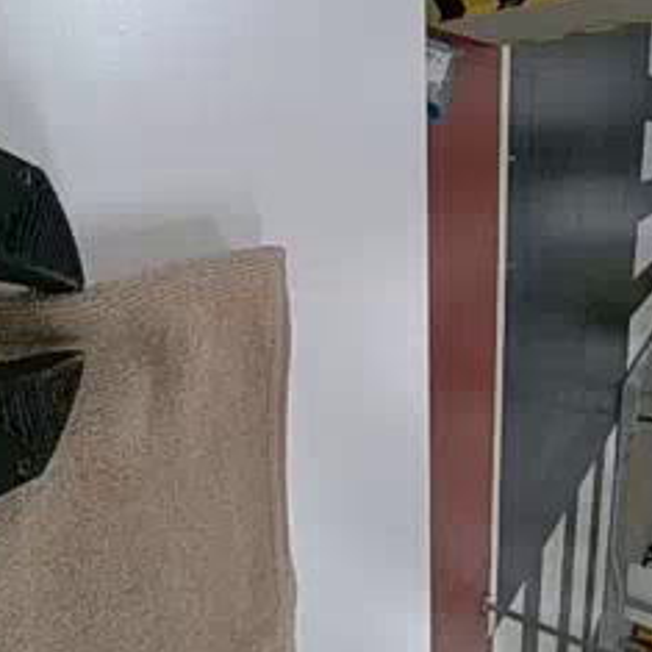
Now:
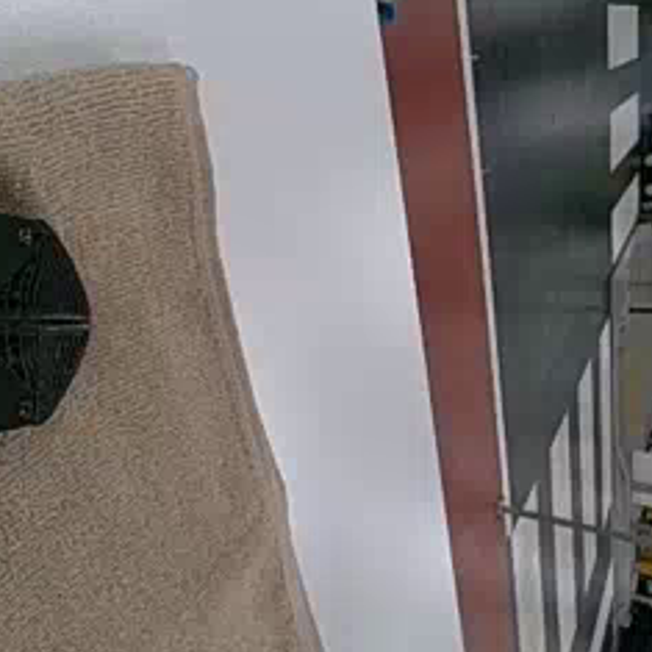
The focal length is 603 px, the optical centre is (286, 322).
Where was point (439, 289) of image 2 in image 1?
[450, 375]
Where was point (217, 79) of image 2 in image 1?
[290, 239]
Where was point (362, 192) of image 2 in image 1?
[393, 328]
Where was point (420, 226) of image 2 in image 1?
[439, 311]
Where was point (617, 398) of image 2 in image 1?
[617, 505]
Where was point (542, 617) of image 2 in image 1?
out of view
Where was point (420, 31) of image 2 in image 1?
[462, 129]
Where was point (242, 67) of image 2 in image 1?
[310, 229]
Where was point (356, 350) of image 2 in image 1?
[370, 466]
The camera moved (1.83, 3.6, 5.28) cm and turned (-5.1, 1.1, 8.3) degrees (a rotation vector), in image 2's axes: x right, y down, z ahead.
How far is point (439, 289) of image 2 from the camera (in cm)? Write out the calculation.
In image 1: (450, 375)
Lens distortion: small
Without the rotation = (450, 375) rotated by (5.1, -1.1, -8.3) degrees = (439, 298)
Parallax in y = 298 - 289 = 9 px, too small to triangulate
Depth ≈ 259.3 cm
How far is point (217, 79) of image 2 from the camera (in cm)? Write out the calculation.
In image 1: (290, 239)
Lens distortion: small
Without the rotation = (290, 239) rotated by (5.1, -1.1, -8.3) degrees = (262, 185)
Parallax in y = 185 - 79 = 106 px
Pixels from centre = 185 - 322 = -137 px
Depth = (focal length * move down - pixels from centre * move ahead) / parallax = (603 * 3.6 - (-137) * 5.28) / 106 = (2170.8 - (-723.36)) / 106 = 2894.16 / 106 = 27.3 cm
